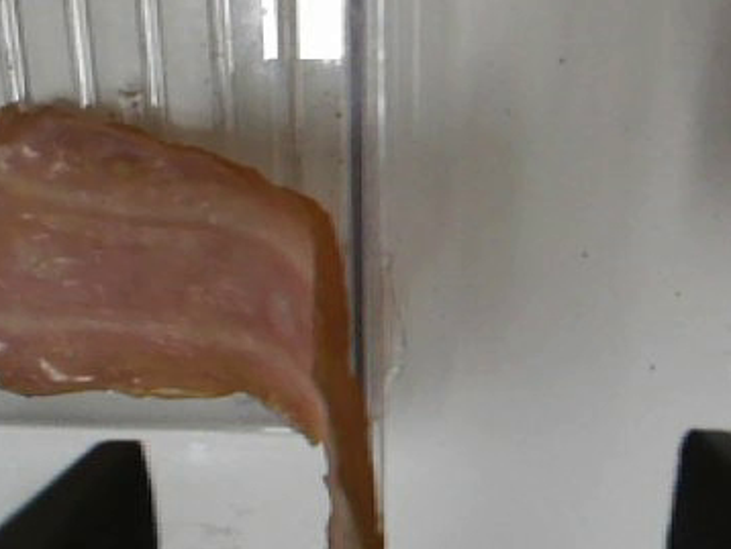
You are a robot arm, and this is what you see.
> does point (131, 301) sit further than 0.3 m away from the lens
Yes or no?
No
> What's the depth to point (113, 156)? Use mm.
Close to 159 mm.
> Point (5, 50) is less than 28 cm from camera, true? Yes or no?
Yes
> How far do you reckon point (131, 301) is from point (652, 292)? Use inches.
Looks like 3.4 in.
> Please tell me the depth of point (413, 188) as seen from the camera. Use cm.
16.4 cm from the camera.
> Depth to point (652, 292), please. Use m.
That's 0.168 m.
